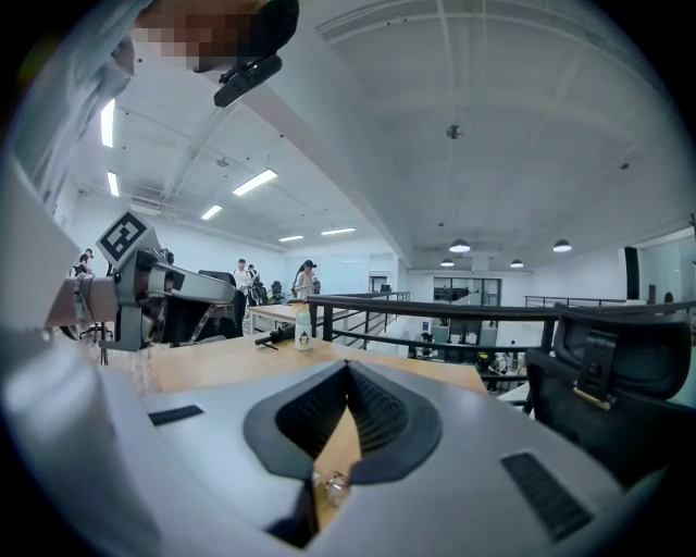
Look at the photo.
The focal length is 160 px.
Prompt: How far is the black railing at x=458, y=308 from me, looking through this camera?
Options: 1.46 metres | 0.76 metres | 0.40 metres
Response: 0.76 metres

Prompt: Length of the straight line joining point x=448, y=293 and the black railing at x=458, y=308?
Options: 5.48 metres | 10.85 metres | 2.77 metres
Response: 5.48 metres

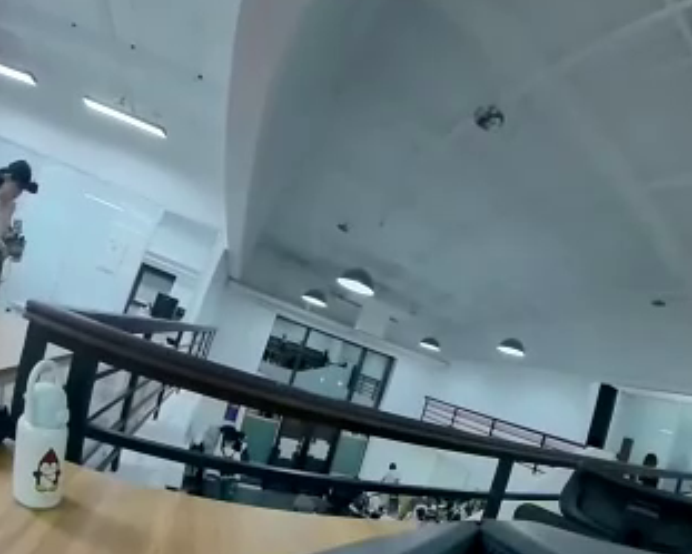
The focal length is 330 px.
Prompt: How far is point x=312, y=265 from me, looking through this camera?
Options: 4.77 metres | 2.35 metres | 3.35 metres | 6.80 metres
Response: 6.80 metres

Prompt: Length of the straight line joining point x=610, y=303 and point x=312, y=265?
Options: 5.43 metres | 0.84 metres | 1.56 metres | 2.91 metres
Response: 5.43 metres

